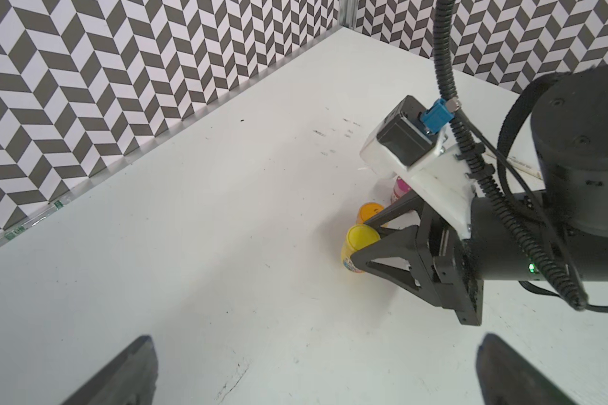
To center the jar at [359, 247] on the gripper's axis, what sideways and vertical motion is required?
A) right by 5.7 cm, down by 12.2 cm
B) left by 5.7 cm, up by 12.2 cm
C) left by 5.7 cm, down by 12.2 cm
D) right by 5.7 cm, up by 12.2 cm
A) right by 5.7 cm, down by 12.2 cm
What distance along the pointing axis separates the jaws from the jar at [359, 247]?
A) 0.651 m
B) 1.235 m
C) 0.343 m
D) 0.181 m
D) 0.181 m
